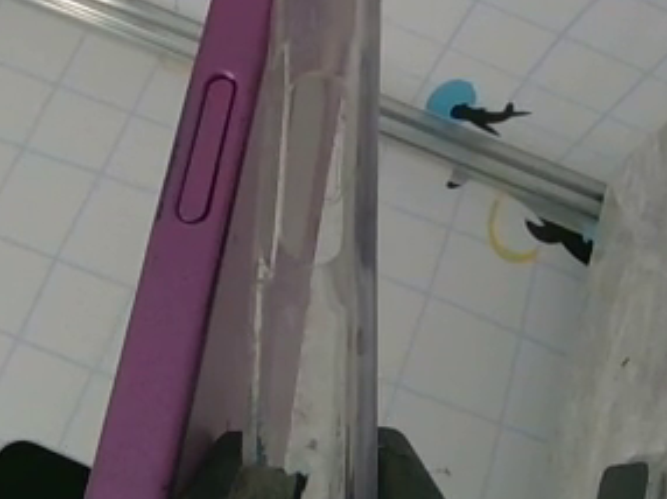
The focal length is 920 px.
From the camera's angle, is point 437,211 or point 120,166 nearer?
point 120,166

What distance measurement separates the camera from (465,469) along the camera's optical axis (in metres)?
0.823

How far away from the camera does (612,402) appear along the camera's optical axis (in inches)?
26.72

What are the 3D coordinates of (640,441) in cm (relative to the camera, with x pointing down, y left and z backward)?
(12.3, -19.8, -61.6)

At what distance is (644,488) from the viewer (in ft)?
1.858

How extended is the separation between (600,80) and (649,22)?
0.089m

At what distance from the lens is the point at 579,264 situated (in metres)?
0.914

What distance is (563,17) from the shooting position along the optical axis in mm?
713

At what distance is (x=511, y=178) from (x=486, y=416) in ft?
0.751

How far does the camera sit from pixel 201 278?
97mm

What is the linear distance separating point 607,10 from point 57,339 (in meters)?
0.524

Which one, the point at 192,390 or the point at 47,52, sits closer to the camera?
the point at 192,390

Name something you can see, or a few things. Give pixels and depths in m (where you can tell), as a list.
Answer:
- purple phone (211, 159): 0.100 m
- clear phone case (323, 54)

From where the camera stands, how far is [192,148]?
0.333ft

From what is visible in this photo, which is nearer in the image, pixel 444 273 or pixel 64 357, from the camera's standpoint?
pixel 64 357

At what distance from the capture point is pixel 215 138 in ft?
0.332

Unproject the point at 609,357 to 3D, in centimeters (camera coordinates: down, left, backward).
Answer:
(8.0, -20.8, -71.1)

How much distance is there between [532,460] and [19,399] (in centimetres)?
44.6
